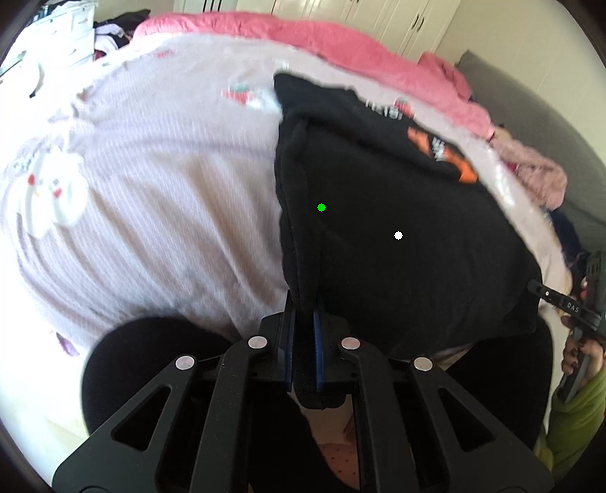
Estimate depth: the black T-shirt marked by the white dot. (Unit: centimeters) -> ~18.8 centimetres.
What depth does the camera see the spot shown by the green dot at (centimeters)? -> ~17.4 centimetres.
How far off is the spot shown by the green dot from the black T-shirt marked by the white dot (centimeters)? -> ~7.2 centimetres.
